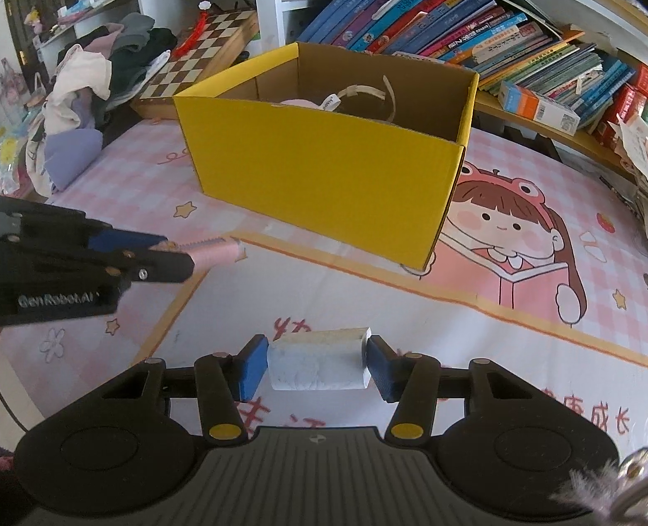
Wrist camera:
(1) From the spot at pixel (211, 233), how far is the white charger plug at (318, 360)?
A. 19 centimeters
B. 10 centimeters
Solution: A
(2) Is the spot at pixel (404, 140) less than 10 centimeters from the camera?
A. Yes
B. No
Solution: B
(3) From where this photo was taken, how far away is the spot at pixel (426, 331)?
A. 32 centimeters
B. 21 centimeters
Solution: B
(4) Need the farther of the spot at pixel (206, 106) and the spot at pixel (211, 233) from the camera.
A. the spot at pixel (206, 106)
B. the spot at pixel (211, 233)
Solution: B
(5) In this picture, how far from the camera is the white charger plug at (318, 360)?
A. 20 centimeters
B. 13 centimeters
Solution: B
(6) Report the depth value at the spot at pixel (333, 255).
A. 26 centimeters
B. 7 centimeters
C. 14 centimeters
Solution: A
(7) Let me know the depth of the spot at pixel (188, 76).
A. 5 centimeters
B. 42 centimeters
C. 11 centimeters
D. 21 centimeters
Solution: B
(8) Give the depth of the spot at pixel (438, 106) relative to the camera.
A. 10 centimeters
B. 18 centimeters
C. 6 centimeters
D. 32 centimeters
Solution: D
